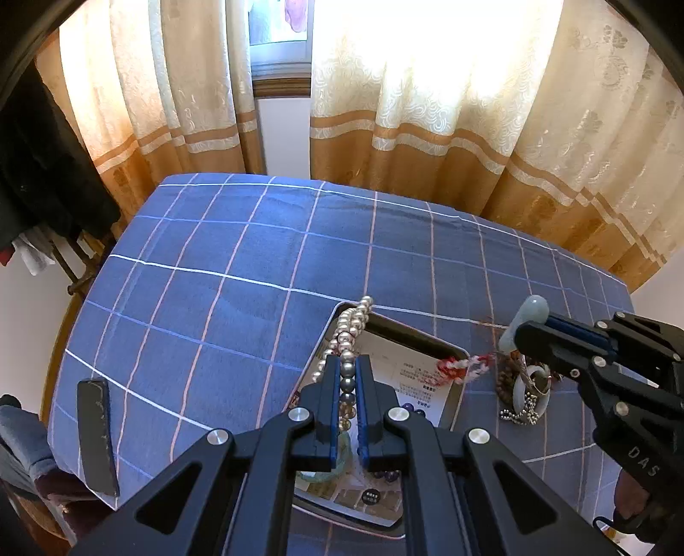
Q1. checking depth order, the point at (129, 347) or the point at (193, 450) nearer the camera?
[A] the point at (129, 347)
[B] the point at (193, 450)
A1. [B]

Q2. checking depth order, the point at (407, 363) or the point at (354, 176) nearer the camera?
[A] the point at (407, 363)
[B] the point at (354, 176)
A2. [A]

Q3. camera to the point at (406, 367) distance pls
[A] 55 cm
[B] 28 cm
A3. [B]

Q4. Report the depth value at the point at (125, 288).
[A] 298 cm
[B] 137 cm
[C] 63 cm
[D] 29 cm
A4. [D]

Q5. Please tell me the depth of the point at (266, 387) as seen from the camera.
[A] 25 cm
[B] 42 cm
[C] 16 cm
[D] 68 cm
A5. [A]

